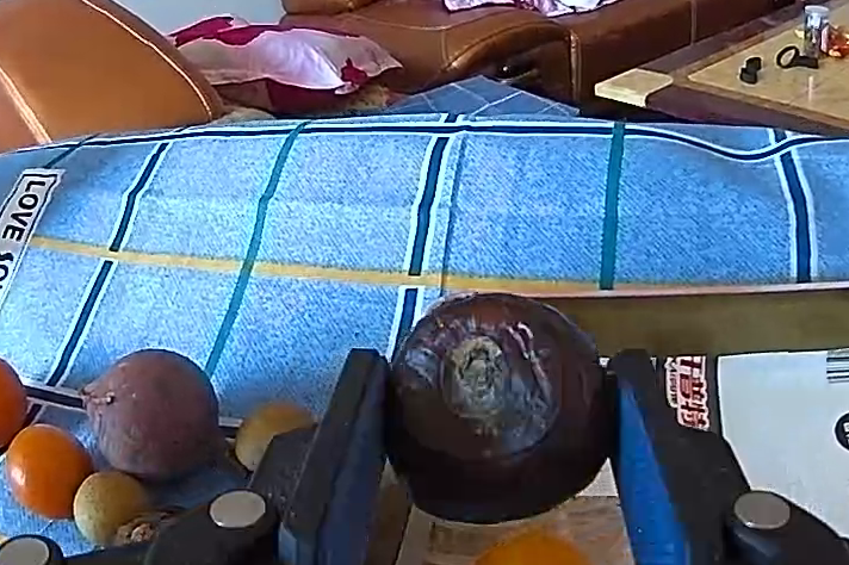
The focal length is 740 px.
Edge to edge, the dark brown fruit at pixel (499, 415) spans 4cm.
